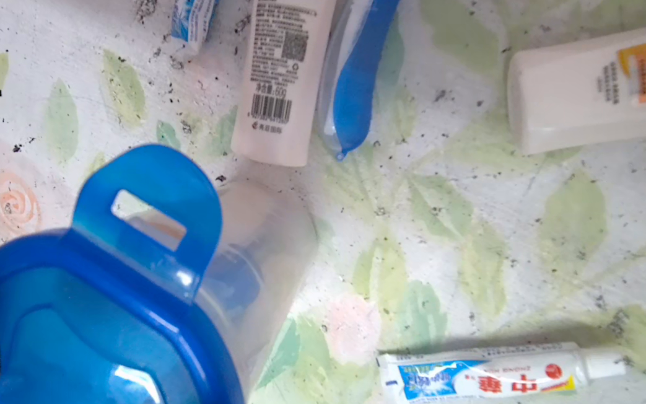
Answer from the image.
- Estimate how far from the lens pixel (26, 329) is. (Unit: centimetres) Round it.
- 9 cm
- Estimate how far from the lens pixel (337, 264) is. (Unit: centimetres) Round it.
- 23 cm
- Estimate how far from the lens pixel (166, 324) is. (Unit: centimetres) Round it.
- 8 cm
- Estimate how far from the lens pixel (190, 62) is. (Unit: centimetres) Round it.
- 22 cm
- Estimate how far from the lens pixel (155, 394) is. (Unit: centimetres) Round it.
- 9 cm
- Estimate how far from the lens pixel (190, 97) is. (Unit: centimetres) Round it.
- 22 cm
